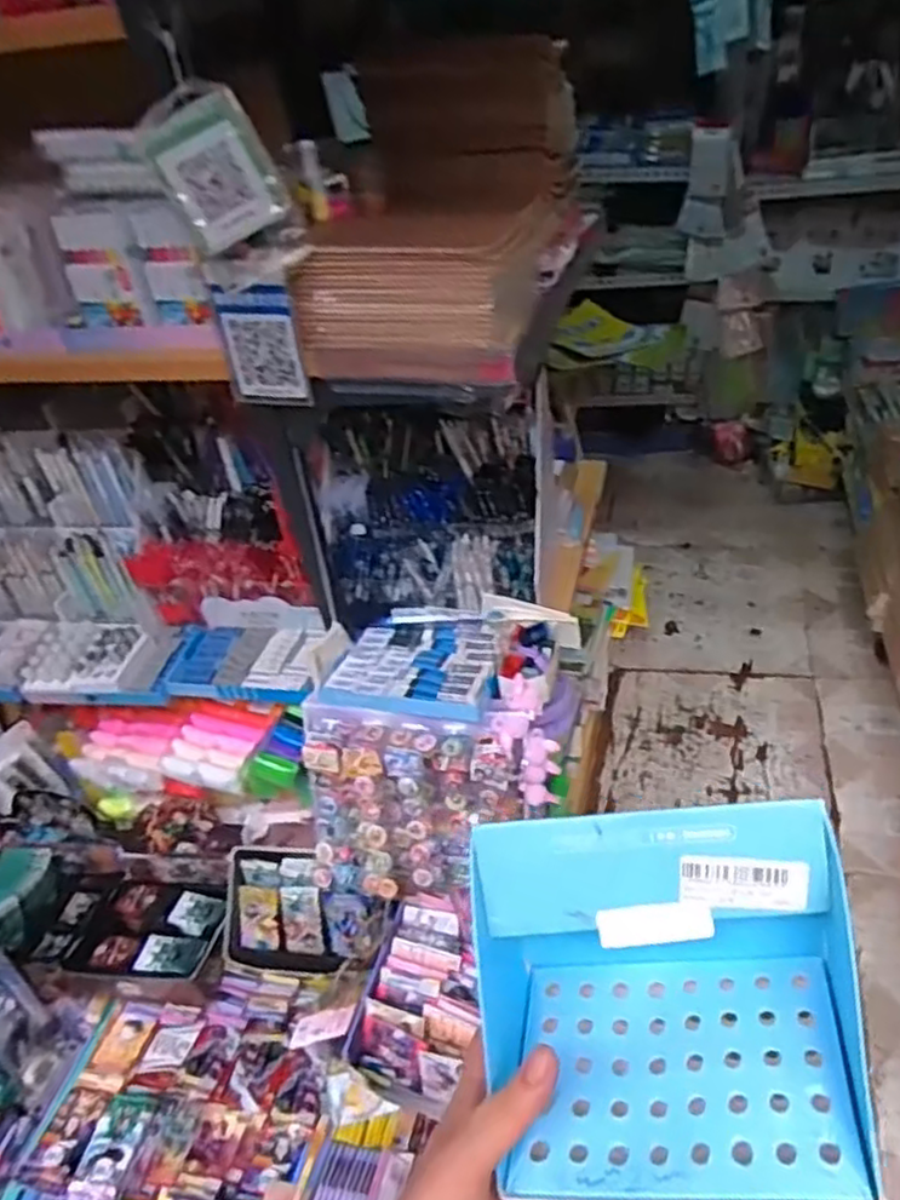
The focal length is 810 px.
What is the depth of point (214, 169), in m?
0.780
